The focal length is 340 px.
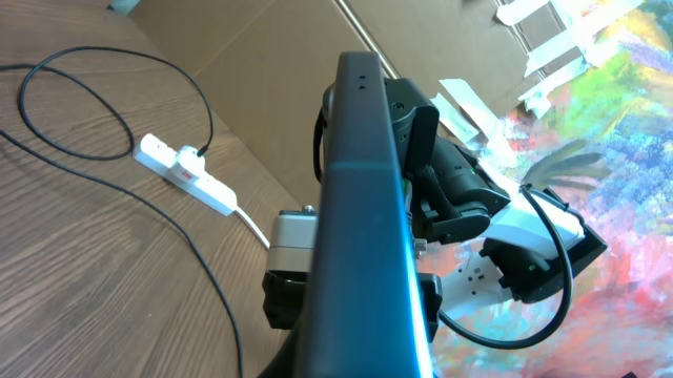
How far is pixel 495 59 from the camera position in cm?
86.5

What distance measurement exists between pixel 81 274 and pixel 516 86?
3.213 feet

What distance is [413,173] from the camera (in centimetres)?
24.5

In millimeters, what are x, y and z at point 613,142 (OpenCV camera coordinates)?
(761, -131, 933)

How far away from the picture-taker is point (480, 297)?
1.439 feet

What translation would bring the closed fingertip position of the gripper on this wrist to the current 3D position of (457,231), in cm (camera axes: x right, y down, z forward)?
(9.3, -0.2, 16.7)

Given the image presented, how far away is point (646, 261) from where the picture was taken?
1066 millimetres

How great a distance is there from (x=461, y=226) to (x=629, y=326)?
134.4cm

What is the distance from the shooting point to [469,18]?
0.833 metres

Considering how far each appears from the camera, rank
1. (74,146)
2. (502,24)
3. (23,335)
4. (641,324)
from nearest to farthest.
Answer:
1. (23,335)
2. (74,146)
3. (502,24)
4. (641,324)

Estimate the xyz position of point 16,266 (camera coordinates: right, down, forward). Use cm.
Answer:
(-31.4, 7.5, 33.1)

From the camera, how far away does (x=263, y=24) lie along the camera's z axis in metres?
0.856

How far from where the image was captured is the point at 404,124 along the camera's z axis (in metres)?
0.205

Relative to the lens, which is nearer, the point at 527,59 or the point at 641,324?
the point at 527,59

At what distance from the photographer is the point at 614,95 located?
887 mm

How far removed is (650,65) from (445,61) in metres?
0.515

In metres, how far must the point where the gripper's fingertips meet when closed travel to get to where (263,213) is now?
0.737

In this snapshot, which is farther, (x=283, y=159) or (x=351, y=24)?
(x=283, y=159)

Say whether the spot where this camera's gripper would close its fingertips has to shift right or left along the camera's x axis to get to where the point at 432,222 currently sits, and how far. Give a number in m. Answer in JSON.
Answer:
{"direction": "right", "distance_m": 0.072}

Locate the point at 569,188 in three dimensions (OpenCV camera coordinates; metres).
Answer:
(0.677, -0.003, 0.989)

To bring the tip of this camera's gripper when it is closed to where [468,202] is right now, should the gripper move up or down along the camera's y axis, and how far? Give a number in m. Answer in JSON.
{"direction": "up", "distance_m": 0.024}

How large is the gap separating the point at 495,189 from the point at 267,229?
0.584 m

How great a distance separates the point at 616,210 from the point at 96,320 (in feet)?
4.166

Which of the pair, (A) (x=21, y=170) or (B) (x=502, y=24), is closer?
(A) (x=21, y=170)

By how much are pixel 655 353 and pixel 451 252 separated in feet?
2.804

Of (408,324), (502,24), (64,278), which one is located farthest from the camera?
(502,24)

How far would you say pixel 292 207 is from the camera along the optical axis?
0.976 meters
